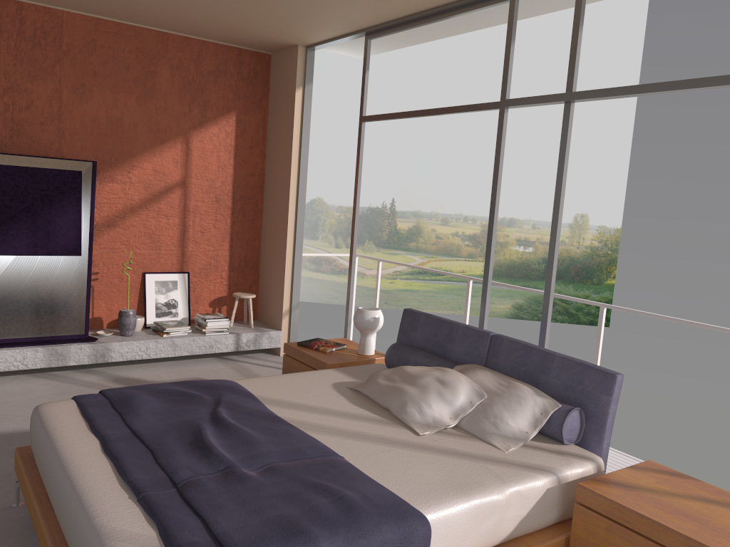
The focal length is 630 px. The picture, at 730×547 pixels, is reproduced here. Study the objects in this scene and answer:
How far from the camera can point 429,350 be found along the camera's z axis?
13.6ft

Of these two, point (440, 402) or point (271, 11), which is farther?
point (271, 11)

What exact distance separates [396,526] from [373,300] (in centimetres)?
2140

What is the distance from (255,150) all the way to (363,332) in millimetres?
3010

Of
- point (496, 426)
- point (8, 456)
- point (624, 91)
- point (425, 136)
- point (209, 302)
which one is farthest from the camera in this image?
point (425, 136)

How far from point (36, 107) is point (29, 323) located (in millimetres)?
1888

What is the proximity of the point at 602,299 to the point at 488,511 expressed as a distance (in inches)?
868

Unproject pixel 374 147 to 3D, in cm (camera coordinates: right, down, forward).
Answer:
(35, -460, 2298)

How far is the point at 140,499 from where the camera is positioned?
2.25m

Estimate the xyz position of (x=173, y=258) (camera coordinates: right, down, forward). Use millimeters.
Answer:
(-1938, -148, 6399)

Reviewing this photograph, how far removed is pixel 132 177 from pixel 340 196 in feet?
57.0

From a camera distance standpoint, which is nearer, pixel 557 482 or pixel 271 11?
pixel 557 482

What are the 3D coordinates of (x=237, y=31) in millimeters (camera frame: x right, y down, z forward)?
(-1195, -2260, 5904)

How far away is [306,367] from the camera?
4552 mm

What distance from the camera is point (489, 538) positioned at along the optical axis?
8.39 feet

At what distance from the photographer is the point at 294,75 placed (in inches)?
249

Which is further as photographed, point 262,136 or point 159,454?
point 262,136

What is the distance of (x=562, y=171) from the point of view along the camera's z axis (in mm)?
3879

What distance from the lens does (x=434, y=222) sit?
2313 cm

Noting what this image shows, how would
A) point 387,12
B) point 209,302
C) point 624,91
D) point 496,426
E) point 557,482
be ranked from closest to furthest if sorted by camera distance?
1. point 557,482
2. point 496,426
3. point 624,91
4. point 387,12
5. point 209,302

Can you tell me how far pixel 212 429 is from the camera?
2.89m

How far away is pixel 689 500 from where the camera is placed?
2611mm

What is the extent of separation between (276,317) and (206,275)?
2.81ft
